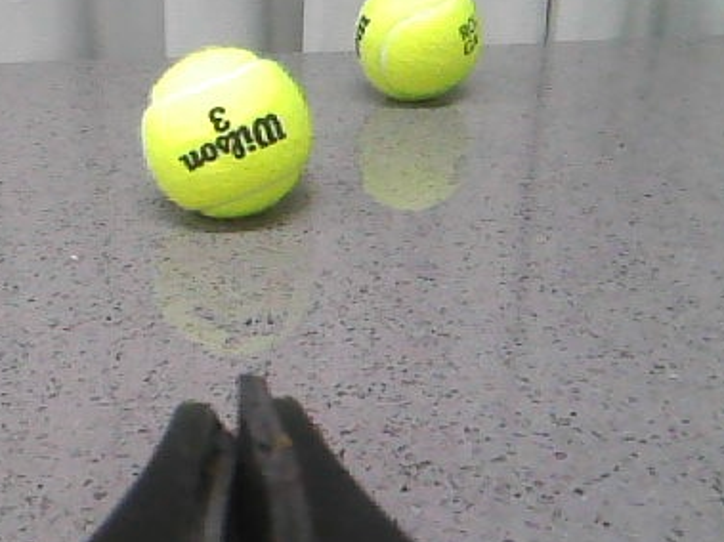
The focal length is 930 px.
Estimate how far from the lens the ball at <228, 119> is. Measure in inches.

approximately 14.1in

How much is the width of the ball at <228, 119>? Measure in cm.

approximately 6.8cm

